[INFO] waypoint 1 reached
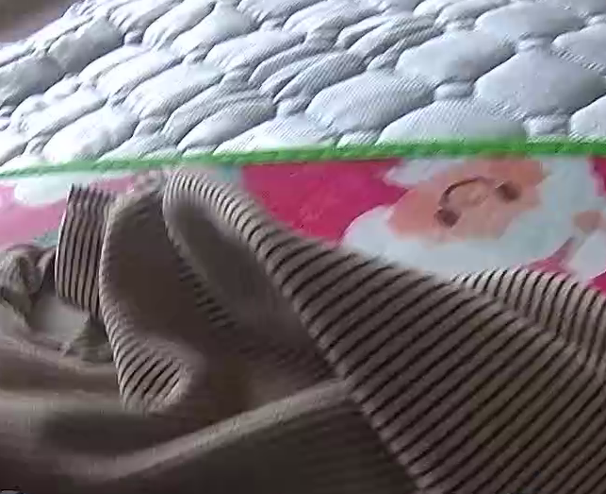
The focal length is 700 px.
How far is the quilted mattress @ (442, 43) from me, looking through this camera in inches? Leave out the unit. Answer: 18.1
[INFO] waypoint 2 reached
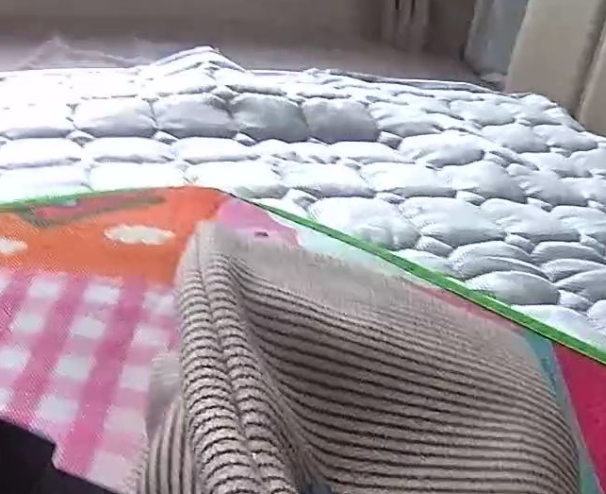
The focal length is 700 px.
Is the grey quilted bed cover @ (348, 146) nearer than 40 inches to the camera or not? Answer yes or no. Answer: Yes
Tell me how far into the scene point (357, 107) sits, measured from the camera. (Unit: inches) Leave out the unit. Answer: 26.4
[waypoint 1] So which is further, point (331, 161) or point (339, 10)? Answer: point (339, 10)
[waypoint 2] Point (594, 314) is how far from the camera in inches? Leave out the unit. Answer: 16.8
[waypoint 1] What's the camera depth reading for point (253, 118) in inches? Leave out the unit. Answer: 17.4
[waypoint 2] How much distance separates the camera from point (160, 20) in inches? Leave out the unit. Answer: 59.6
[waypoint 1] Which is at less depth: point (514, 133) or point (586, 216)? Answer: point (586, 216)
